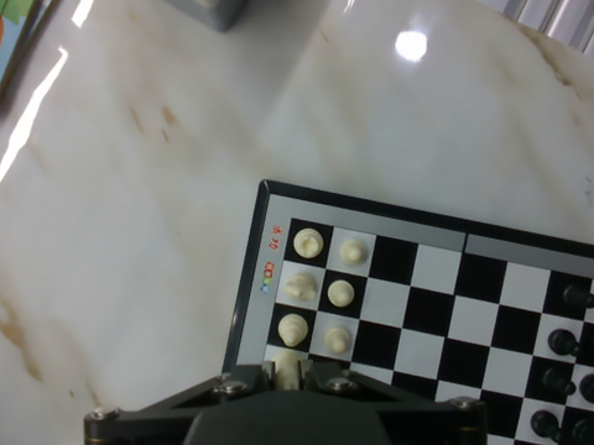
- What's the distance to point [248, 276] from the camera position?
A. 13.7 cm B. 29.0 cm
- B. 29.0 cm
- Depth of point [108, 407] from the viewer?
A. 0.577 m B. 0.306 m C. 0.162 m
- B. 0.306 m
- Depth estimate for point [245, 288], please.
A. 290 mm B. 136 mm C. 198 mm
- A. 290 mm
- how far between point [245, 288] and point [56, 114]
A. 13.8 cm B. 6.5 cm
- A. 13.8 cm
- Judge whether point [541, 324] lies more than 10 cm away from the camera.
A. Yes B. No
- A. Yes
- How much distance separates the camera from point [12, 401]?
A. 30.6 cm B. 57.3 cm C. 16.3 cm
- A. 30.6 cm
